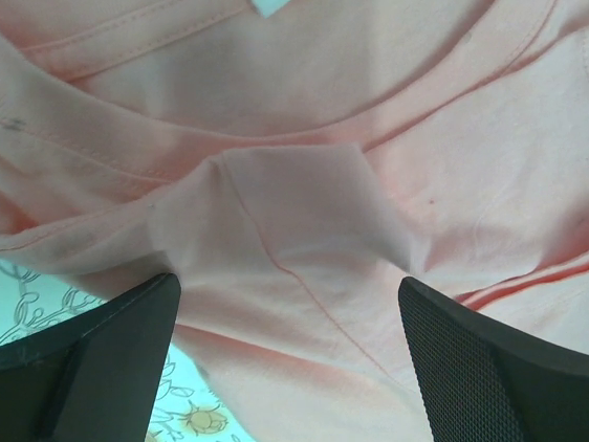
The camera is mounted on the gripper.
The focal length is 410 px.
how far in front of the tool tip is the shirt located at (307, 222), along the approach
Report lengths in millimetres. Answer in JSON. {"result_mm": 13}
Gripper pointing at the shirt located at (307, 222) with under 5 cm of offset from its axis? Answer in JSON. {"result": true}
